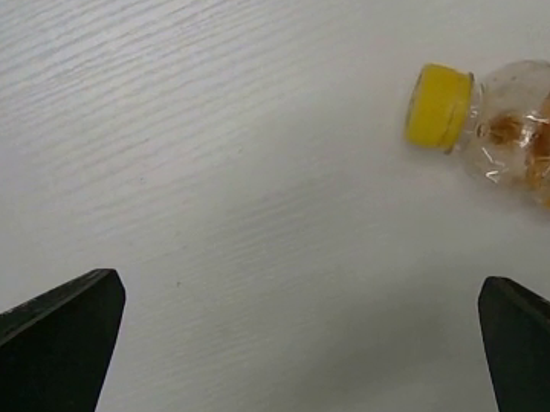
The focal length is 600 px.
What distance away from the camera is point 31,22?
0.877 feet

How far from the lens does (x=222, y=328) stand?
276mm

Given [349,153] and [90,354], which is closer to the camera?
[90,354]

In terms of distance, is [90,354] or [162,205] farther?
[162,205]

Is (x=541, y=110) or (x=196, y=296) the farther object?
(x=196, y=296)

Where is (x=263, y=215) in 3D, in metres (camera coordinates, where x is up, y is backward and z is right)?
(-0.005, -0.271, -0.005)

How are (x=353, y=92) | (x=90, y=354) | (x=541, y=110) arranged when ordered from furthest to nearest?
(x=353, y=92)
(x=541, y=110)
(x=90, y=354)

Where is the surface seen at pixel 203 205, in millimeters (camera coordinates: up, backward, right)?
(0, -272, -31)

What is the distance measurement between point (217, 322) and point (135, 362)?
42 mm

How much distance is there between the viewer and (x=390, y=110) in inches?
10.45

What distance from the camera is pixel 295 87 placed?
0.266 m

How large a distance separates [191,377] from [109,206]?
0.087 m

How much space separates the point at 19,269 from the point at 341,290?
146 mm

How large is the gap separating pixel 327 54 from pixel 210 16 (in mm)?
54

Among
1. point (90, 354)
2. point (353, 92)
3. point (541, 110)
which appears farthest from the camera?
point (353, 92)

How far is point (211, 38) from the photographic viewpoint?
0.265m

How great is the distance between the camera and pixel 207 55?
0.266m

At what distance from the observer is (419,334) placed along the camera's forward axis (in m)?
0.273

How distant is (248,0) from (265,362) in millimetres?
162

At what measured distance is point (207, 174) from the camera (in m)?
0.270

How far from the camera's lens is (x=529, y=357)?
4.32 inches

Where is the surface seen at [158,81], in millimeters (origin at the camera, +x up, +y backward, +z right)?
(54, -268, -51)

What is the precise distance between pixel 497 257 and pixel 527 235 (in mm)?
17
